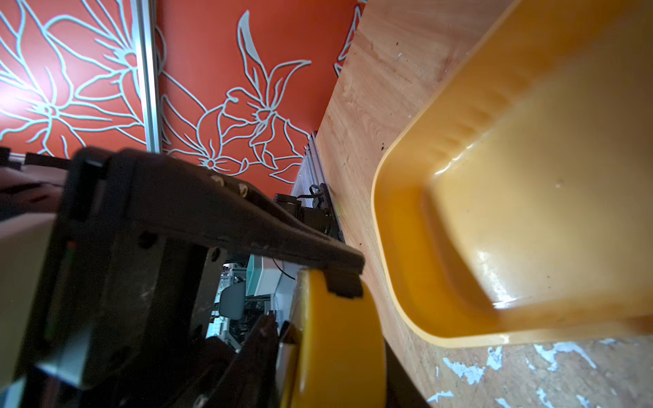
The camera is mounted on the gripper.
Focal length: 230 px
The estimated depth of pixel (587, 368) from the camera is 136 millimeters.
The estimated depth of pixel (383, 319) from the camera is 300 millimeters.
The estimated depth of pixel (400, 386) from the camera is 60 millimeters.
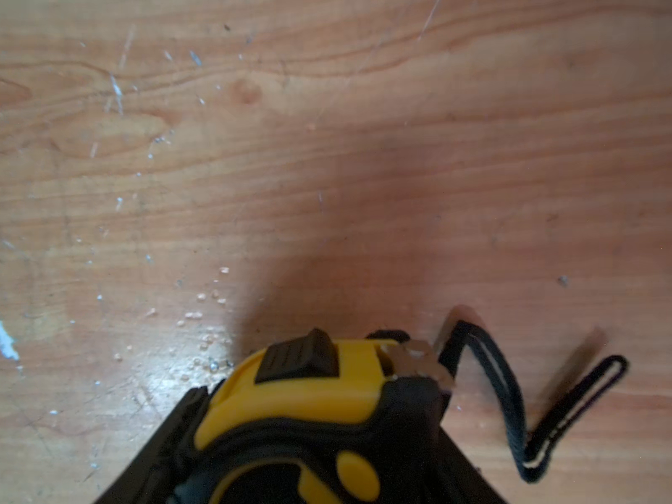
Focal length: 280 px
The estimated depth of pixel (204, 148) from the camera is 96 millimeters.
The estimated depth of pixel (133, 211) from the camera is 98 millimeters.
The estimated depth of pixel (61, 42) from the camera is 88 millimeters.
